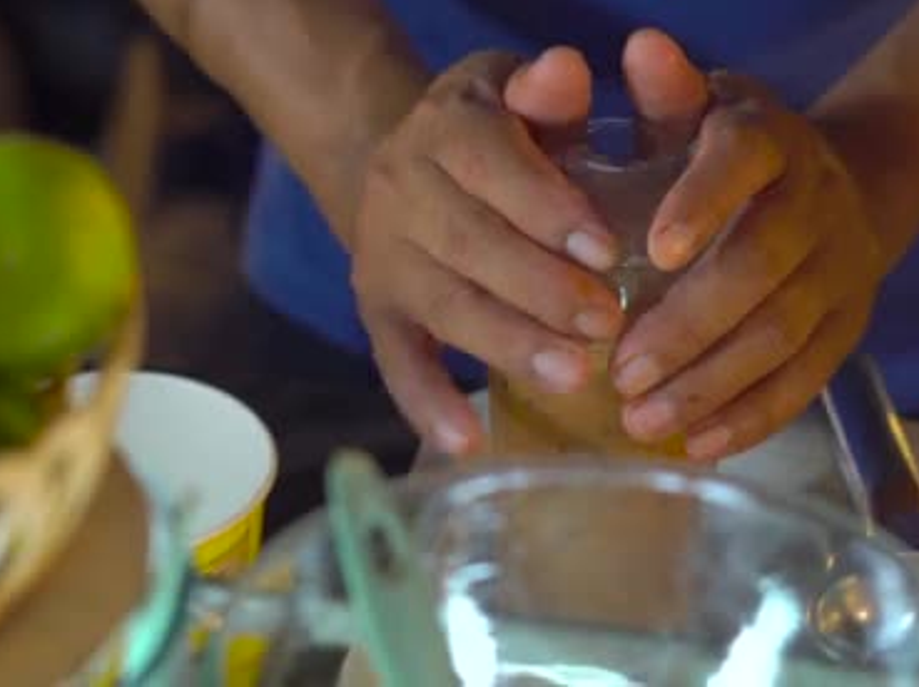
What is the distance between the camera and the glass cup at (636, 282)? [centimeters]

Roughly 99.2 centimeters.

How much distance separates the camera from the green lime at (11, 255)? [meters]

Roughly 0.702 meters.

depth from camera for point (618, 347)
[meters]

Roughly 0.964 meters.

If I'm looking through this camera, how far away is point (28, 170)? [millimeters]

Roughly 707 millimeters.

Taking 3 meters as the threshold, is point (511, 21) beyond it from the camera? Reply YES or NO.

NO.

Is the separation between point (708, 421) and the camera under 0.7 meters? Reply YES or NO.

NO.

